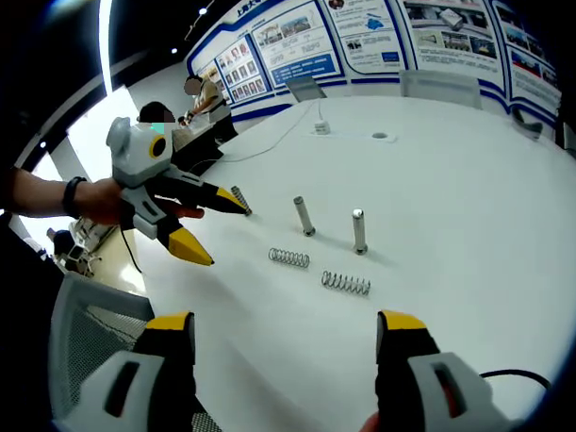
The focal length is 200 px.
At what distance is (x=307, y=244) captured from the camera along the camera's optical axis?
9.92 inches

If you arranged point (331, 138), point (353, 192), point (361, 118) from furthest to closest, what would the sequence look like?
point (361, 118), point (331, 138), point (353, 192)

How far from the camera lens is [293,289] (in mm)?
210

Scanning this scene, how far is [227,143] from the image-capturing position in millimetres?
831

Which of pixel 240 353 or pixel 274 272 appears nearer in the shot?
pixel 240 353

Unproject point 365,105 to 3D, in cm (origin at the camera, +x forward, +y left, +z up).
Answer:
(70.4, -32.7, 47.2)

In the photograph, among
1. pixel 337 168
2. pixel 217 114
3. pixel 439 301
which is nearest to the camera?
pixel 439 301

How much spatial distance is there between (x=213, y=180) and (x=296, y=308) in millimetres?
457

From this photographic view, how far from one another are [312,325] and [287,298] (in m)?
0.044

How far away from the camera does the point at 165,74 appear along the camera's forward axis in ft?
9.972

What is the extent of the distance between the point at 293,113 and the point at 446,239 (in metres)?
0.894

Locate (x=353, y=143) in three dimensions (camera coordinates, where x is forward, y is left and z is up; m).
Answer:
(0.435, -0.155, 0.173)

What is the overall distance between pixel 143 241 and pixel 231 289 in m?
0.362

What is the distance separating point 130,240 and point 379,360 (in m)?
3.278

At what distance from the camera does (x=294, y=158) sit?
46.1 centimetres

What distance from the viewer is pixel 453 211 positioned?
0.668ft

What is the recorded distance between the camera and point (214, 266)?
0.902ft

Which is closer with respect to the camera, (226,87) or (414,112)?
(414,112)

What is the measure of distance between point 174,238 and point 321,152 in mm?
378

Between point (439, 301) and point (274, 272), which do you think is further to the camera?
point (274, 272)

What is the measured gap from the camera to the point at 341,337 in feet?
0.500

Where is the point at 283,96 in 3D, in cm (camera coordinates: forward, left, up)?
(254.6, 6.6, 175.5)

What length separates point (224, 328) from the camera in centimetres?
19.2
